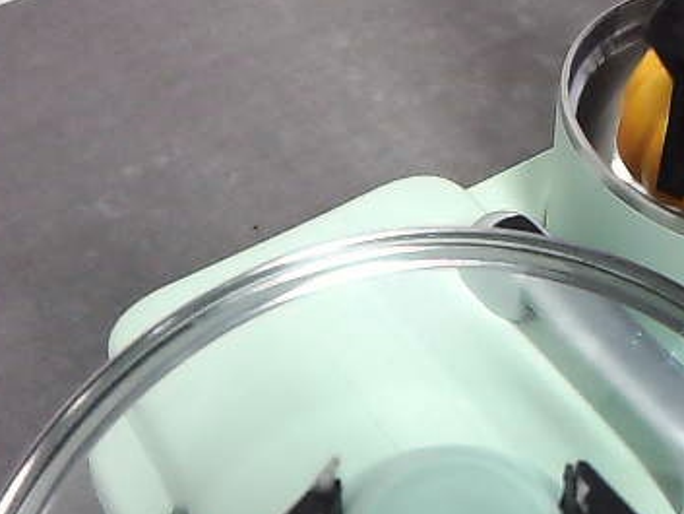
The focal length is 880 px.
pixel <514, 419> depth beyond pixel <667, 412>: 4.2 centimeters
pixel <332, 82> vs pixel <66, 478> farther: Pixel <332, 82>
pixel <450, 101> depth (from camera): 56.2 centimeters
